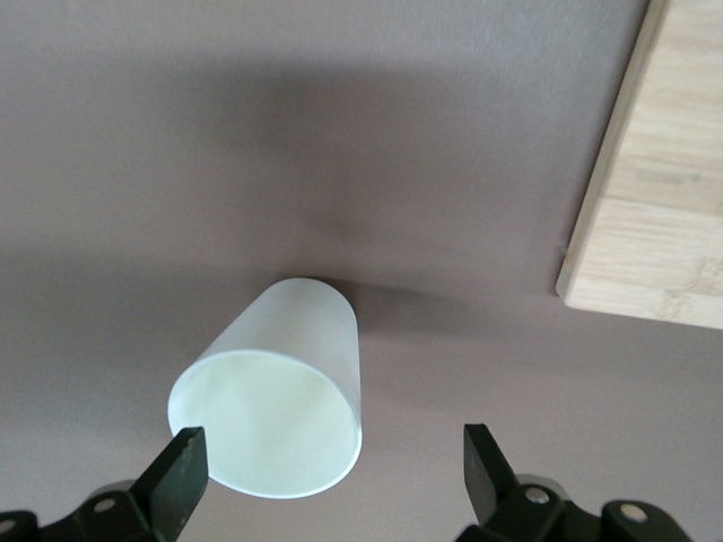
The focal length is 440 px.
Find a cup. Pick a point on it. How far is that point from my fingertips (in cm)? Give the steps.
Where the fingertips would meet: pixel (335, 431), depth ≈ 16.4 cm
Cup: pixel (305, 358), depth ≈ 15.4 cm
Forward = object depth - fingertip depth = 15.4 - 16.4 = -1.0 cm
Right of the fingertips ≈ -1.0 cm
Down from the fingertips ≈ -3.0 cm
Total distance = √(forward² + right² + down²) = √((-1.0)² + (-1.0)² + (-3.0)²) = 3.3 cm
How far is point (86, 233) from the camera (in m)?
0.224
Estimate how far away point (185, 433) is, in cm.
14.1
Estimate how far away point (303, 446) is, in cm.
18.9
